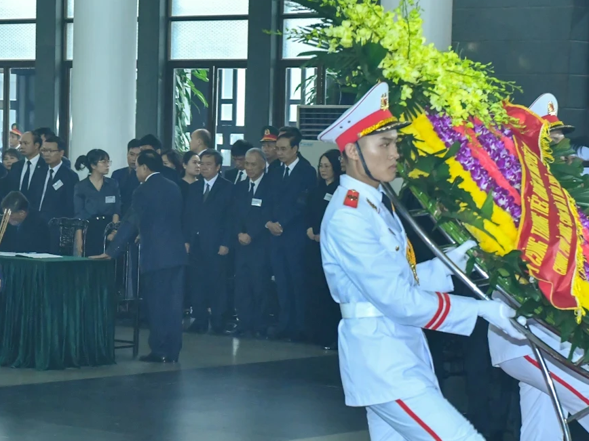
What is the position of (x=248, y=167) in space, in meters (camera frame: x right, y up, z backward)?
(-0.43, 0.50, -15.57)

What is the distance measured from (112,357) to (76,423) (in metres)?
2.95

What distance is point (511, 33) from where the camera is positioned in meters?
18.5

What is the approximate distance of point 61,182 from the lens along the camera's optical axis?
15.3 meters

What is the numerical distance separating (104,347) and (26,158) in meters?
3.10

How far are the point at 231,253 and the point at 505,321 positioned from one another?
10.2 metres

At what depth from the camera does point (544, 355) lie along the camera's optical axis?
20.4ft

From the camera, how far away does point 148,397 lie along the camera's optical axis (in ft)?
38.1

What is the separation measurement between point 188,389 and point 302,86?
8.71 metres

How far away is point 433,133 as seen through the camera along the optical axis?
5845 millimetres

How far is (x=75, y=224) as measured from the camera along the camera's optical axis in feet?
46.1

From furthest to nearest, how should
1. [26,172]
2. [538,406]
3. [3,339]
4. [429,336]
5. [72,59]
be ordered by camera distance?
1. [72,59]
2. [26,172]
3. [3,339]
4. [429,336]
5. [538,406]

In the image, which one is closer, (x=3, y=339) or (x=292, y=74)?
(x=3, y=339)

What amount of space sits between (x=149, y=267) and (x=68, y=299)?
2.75 ft

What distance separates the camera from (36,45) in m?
22.0

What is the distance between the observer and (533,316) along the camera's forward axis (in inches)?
233

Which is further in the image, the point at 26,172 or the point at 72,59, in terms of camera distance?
the point at 72,59

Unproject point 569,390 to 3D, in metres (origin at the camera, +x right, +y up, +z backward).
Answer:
(1.08, -0.67, -6.60)

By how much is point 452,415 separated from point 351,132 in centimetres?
101

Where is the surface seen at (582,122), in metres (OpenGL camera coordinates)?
(3.07, 1.04, -18.14)

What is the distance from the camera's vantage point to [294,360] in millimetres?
14048

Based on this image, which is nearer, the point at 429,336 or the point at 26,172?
the point at 429,336

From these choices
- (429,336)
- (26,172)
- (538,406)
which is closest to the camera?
(538,406)
